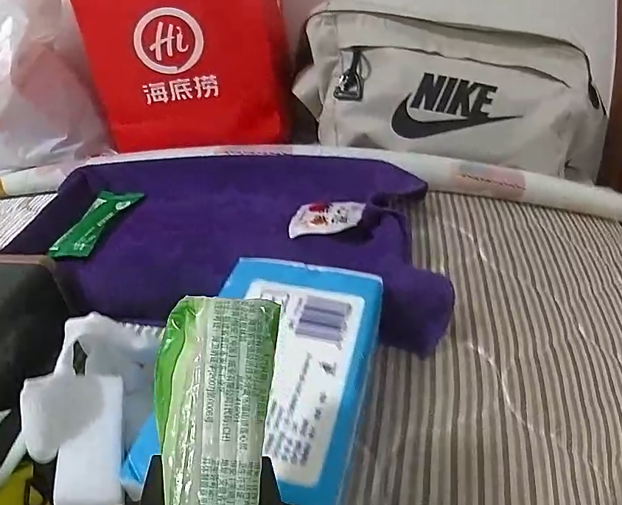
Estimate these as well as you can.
Question: distance from camera to the green tissue pack seen at (x=213, y=428)? (Unit: cm)
Answer: 8.4

Question: What's the camera's distance to the purple towel seen at (x=239, y=220)? (Unit: cm)
Answer: 41.8

Question: Find the distance between the green sachet seen at (x=95, y=225) and the camera. (Unit: cm)
Answer: 41.6

Question: How much distance separates the camera from the surface at (x=26, y=403)? (Unit: cm)
Answer: 16.2

Question: How far is the surface at (x=116, y=166) from where the picture was taken? (Unit: cm)
Answer: 47.7

